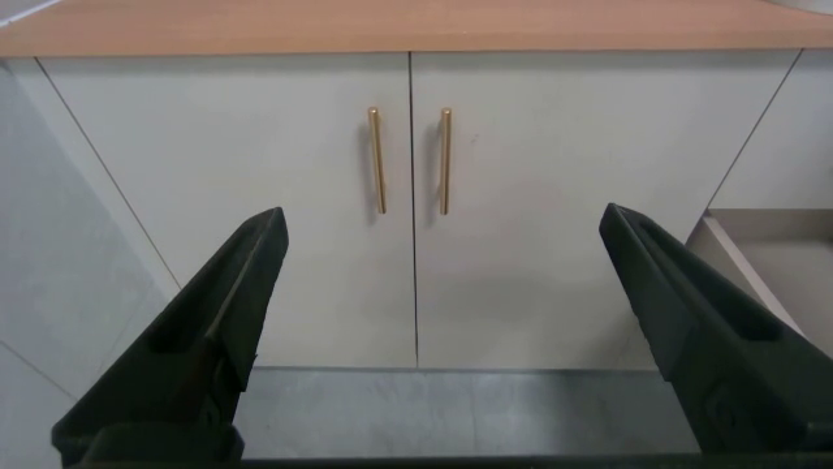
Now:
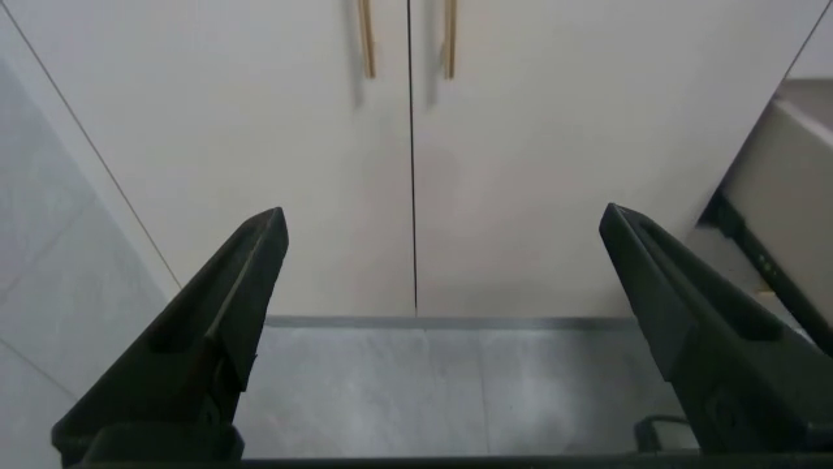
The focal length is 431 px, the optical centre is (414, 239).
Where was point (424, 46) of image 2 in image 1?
[425, 188]
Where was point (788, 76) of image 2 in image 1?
[712, 206]
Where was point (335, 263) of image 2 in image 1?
[349, 329]
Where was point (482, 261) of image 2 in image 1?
[473, 328]
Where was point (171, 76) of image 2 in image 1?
[224, 206]
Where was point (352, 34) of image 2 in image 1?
[368, 181]
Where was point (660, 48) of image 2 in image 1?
[610, 189]
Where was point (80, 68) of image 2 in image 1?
[154, 201]
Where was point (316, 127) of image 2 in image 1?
[338, 238]
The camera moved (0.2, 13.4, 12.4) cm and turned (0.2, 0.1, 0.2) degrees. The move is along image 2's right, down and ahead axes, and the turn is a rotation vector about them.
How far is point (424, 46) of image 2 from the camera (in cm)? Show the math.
Same point in image 1: (425, 188)
Lens distortion: small
Without the rotation = (425, 188) rotated by (-0.2, -0.1, -0.2) degrees = (424, 189)
Shift in y = 189 - 46 = 143 px
Pixels from centre = 189 - 239 = -50 px
Depth = (focal length * move down - pixels from centre * move ahead) / shift = (431 * 13.4 - (-50) * 12.4) / 143 = (5775.4 - (-620)) / 143 = 6395.4 / 143 = 44.7 cm
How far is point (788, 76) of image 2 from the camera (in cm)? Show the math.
Same point in image 1: (712, 206)
Lens distortion: small
Without the rotation = (712, 206) rotated by (-0.2, -0.1, -0.2) degrees = (711, 207)
Shift in y = 207 - 76 = 131 px
Pixels from centre = 207 - 239 = -32 px
Depth = (focal length * move down - pixels from centre * move ahead) / shift = (431 * 13.4 - (-32) * 12.4) / 131 = (5775.4 - (-396.8)) / 131 = 6172.2 / 131 = 47.1 cm
